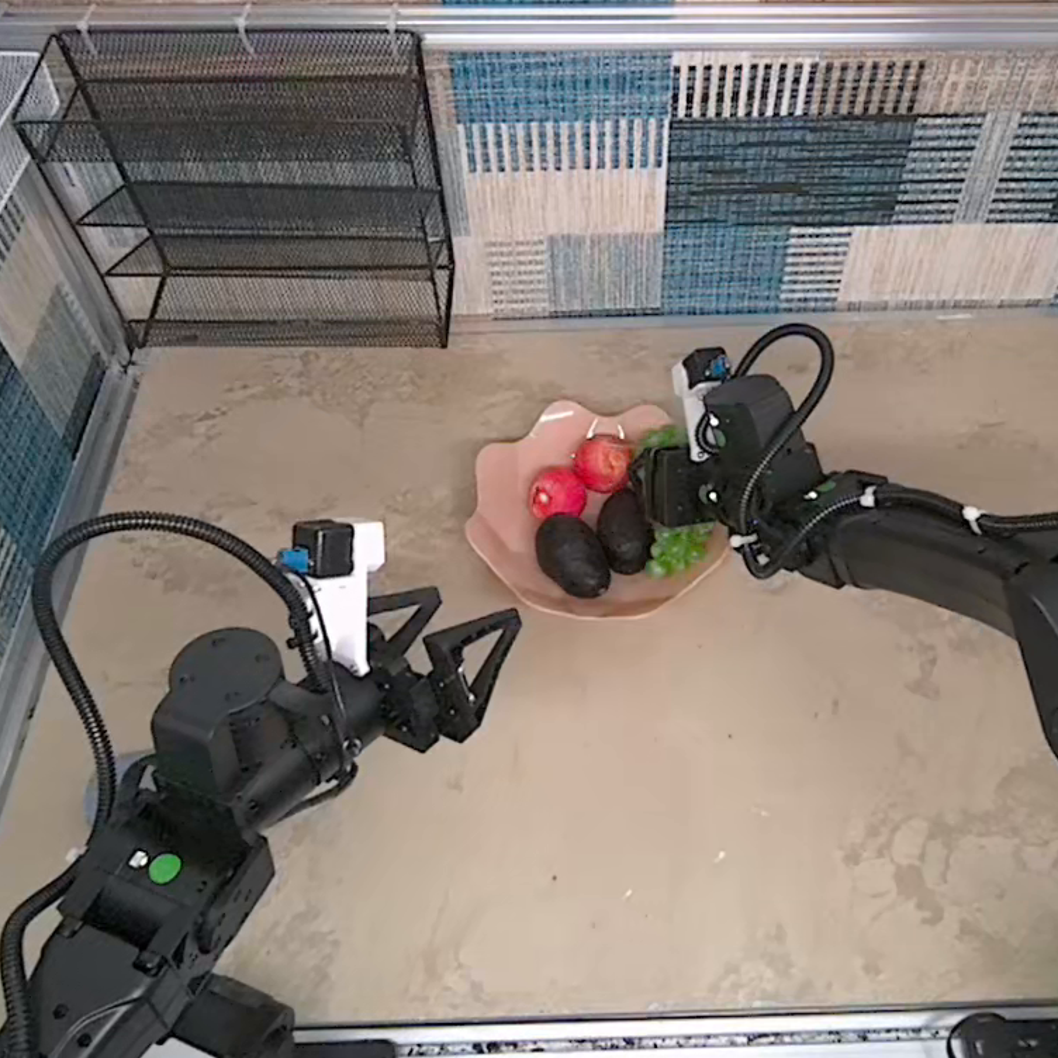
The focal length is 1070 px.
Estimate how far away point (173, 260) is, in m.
1.164
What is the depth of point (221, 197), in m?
1.131
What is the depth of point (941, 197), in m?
1.159
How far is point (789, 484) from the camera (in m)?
0.790
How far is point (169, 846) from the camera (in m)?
0.555
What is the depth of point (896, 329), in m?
1.229
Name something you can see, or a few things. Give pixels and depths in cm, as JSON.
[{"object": "black wire shelf rack", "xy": [217, 189], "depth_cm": 112.4}]
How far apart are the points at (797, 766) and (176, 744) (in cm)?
54.6
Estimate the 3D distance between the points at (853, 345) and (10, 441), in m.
0.892
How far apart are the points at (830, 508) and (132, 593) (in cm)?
68.3
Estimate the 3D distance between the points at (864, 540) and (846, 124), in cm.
55.1
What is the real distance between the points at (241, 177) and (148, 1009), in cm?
83.1
